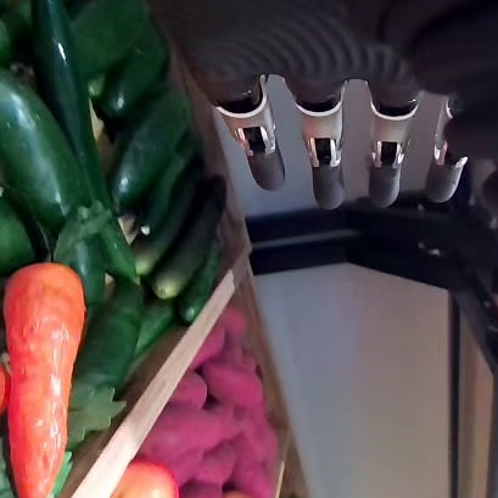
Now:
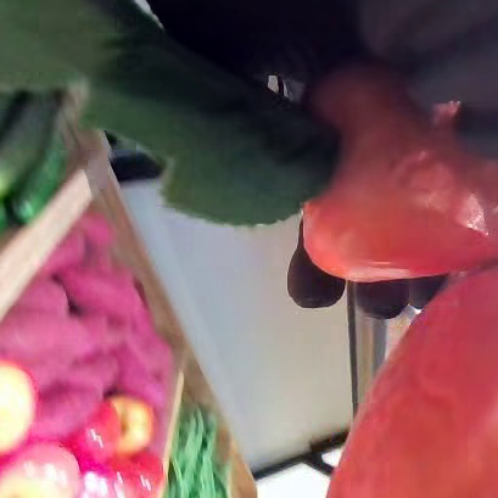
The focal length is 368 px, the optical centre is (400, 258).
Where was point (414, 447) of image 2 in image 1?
out of view
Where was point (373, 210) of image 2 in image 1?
out of view
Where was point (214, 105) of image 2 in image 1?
moved
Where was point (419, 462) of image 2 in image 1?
out of view
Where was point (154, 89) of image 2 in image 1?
moved
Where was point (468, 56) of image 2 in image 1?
out of view
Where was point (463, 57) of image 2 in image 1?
out of view
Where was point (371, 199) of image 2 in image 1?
out of view
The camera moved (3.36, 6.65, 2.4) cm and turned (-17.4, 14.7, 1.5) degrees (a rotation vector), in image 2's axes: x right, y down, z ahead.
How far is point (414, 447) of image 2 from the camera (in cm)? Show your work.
Match in image 1: out of view, so can't triangulate
Estimated depth ~ 7.4 cm
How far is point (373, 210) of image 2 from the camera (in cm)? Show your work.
Match in image 1: out of view, so can't triangulate
Estimated depth ~ 9.1 cm
